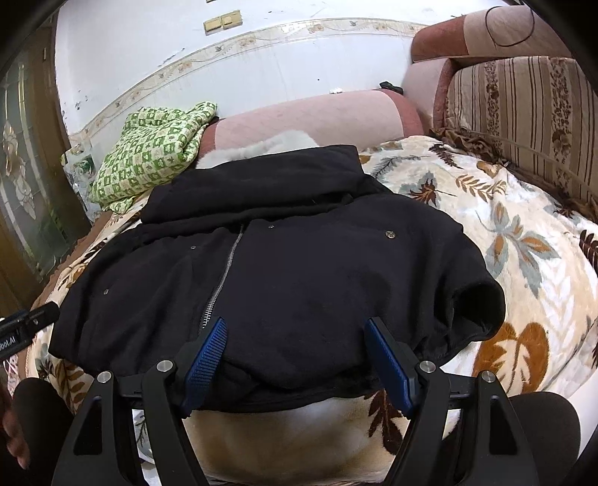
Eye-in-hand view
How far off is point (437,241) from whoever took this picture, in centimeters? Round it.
around 16 cm
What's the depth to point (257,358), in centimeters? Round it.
around 12 cm
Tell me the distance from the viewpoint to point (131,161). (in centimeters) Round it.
around 59 cm
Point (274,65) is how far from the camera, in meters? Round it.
around 0.72 m
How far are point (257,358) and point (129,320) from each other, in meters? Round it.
around 0.16 m
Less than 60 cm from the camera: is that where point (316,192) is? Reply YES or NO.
YES
